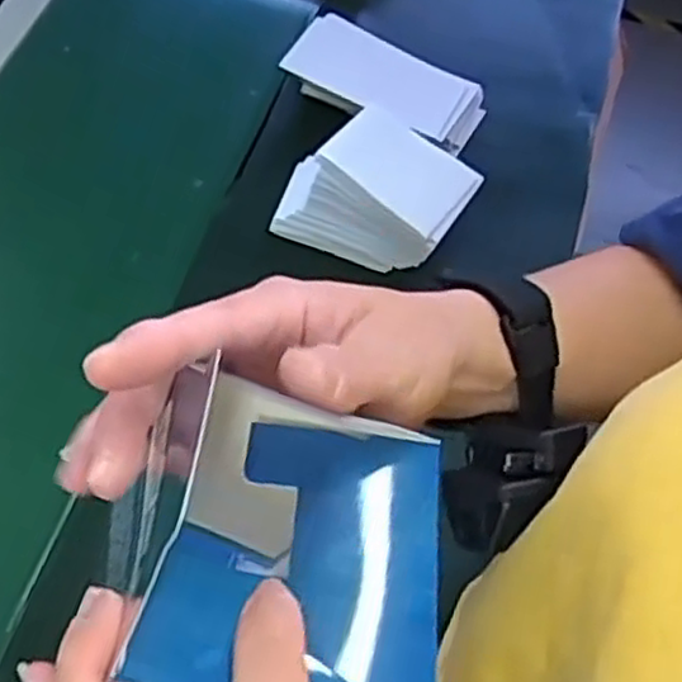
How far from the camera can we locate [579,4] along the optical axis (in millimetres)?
852

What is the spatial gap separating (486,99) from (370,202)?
0.726ft

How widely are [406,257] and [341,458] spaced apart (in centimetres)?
43.2

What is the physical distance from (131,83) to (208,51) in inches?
3.19

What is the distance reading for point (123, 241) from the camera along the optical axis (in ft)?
2.341

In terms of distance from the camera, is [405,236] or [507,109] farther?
[507,109]

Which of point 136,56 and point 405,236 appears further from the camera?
point 136,56

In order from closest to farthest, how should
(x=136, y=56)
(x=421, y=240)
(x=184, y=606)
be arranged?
(x=184, y=606) < (x=421, y=240) < (x=136, y=56)

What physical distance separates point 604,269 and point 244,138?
450 mm

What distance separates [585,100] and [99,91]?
1.476ft

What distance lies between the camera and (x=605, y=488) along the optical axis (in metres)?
0.269

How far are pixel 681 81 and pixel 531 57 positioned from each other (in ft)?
3.519

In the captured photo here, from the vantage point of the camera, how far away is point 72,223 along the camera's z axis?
2.341 feet

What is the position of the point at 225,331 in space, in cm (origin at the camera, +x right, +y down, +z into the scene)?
(-3.2, -0.3, 23.7)

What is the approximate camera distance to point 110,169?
0.732 m

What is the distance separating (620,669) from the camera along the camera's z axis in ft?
0.802

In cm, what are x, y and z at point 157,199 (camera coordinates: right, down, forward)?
(-15.5, -12.1, 72.8)

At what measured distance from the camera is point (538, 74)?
2.690 ft

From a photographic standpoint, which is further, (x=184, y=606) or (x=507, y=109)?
(x=507, y=109)

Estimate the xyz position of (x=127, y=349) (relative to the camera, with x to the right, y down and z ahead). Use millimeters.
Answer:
(-53, 1, 214)

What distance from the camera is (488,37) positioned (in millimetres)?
814

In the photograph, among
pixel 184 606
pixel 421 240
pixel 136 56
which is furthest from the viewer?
pixel 136 56

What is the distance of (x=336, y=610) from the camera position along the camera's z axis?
23.5cm
